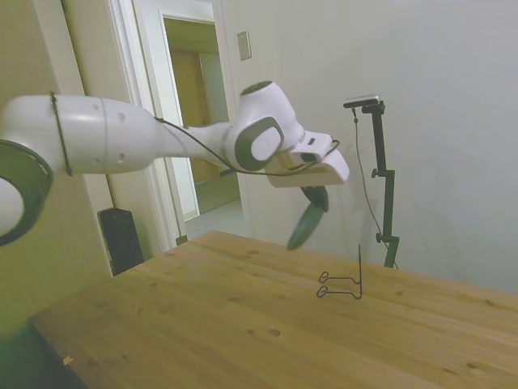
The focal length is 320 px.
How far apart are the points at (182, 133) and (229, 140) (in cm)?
9.8
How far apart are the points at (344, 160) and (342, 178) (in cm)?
3.8
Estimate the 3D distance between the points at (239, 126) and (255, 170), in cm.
8.4
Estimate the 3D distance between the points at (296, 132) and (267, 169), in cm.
14.4
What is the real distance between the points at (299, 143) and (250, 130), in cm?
12.1
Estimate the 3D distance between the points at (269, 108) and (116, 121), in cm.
27.3
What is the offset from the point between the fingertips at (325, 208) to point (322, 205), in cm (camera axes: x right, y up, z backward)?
-1.2, 0.9, 2.2
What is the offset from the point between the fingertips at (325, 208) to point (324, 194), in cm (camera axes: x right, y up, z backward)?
-0.9, 3.4, 3.3
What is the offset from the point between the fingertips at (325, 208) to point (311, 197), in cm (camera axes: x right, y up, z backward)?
-4.0, 2.8, 2.4
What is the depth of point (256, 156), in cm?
57.3
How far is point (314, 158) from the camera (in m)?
0.628
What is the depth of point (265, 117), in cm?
58.8
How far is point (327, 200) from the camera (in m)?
0.766
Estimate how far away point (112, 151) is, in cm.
43.1
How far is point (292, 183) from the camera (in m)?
0.744
